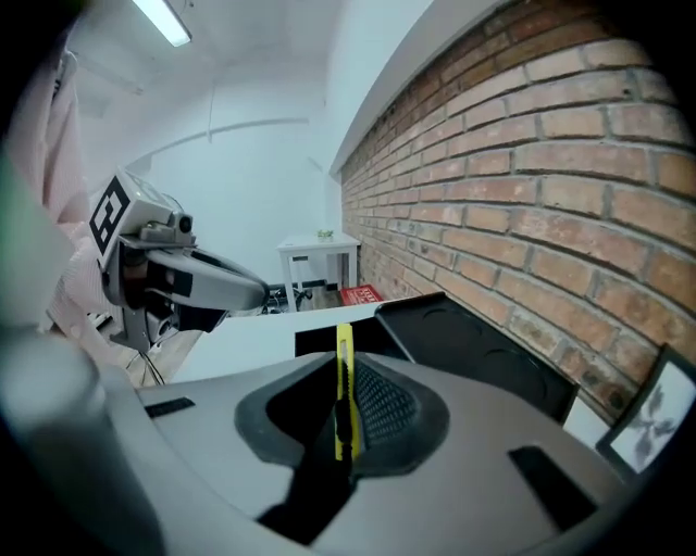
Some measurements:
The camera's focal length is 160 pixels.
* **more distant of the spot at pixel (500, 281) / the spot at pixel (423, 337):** spot at pixel (500, 281)
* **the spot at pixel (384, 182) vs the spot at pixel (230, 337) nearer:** spot at pixel (230, 337)
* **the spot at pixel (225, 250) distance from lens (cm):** 170
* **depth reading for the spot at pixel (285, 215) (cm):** 174
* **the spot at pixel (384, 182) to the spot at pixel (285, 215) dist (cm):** 139
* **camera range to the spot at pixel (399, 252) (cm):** 65
